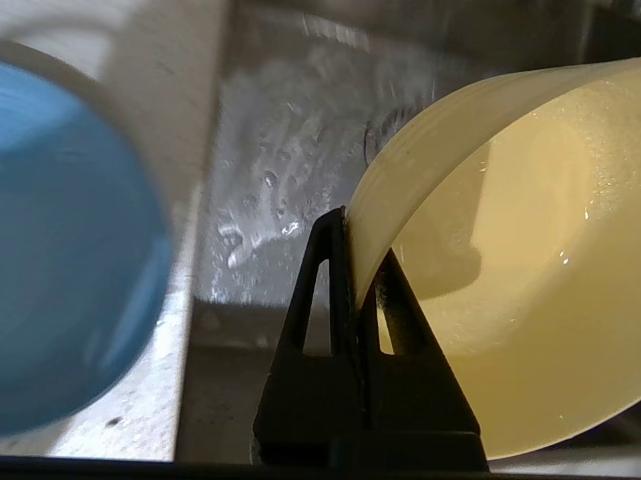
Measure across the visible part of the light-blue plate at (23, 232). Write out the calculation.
Actual span ≈ 20.5 cm
Endpoints: (23, 69), (23, 431)
Span in pixels = 431 - 69 = 362 px
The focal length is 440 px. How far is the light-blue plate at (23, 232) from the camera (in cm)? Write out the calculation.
Distance = focal length · actual span / span in pixels = 440 · 20.5 / 362 = 24.9 cm
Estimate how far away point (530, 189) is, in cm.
15.4
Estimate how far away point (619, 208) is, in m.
0.15
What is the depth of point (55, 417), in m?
0.26
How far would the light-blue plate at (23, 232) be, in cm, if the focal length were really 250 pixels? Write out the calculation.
Distance = focal length · actual span / span in pixels = 250 · 20.5 / 362 = 14.2 cm
